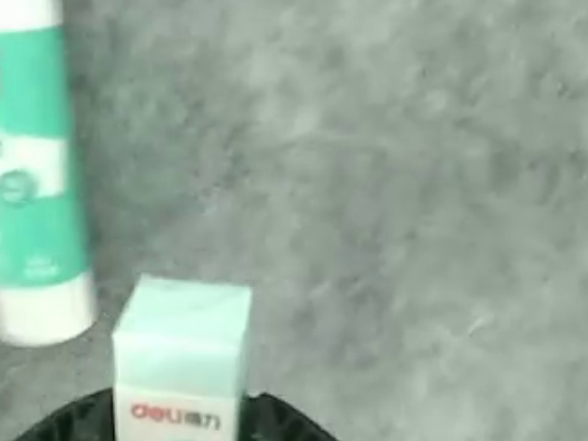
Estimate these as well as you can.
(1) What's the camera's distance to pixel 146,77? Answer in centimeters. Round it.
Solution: 16
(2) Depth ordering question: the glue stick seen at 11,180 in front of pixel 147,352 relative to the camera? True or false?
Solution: False
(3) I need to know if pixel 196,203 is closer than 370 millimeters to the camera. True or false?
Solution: True
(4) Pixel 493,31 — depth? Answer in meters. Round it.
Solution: 0.16
